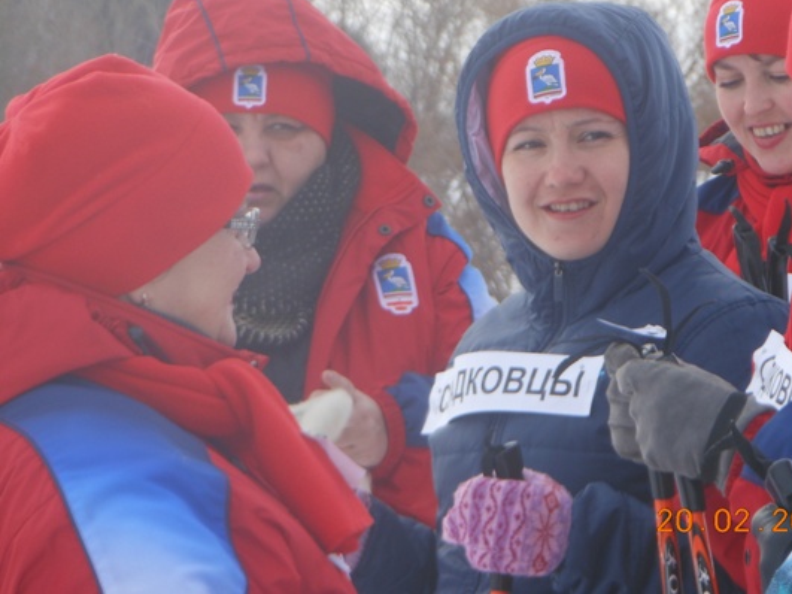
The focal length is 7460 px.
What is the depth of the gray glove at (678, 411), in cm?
650.0
